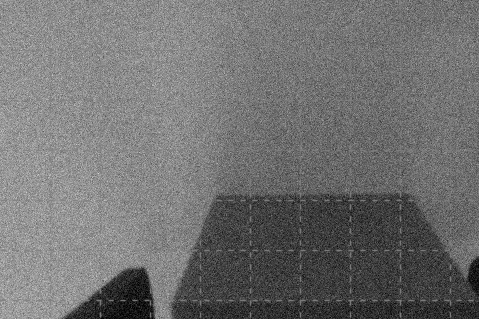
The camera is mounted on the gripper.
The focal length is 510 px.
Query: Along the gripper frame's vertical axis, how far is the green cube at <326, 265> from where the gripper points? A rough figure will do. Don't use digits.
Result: Up by two centimetres.
